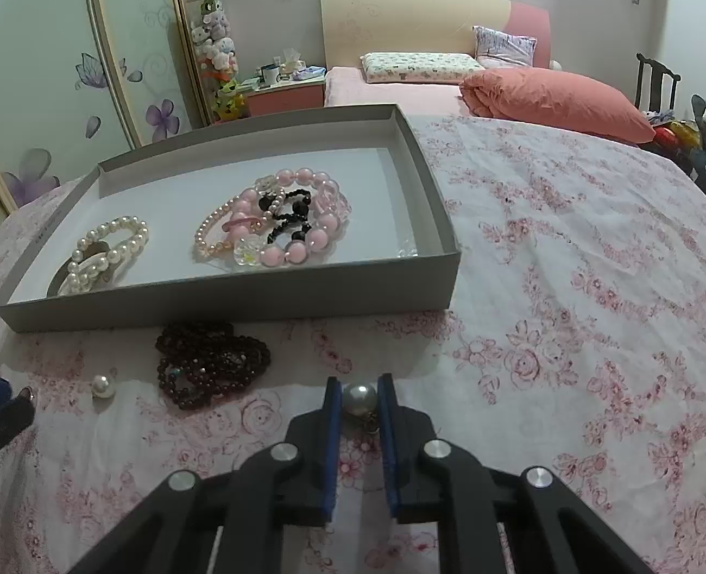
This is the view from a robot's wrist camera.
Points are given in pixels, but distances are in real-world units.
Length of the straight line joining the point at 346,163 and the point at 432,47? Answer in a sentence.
The vector from the point at 346,163 to the point at 432,47 has a length of 2.029 metres.
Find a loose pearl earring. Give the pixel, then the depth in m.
101,386, 0.124 metres
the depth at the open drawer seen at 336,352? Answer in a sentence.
I can't spot any open drawer.
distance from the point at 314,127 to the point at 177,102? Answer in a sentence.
The Euclidean distance from the point at 314,127 to the point at 177,102 measures 1.939 metres.
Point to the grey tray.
231,306
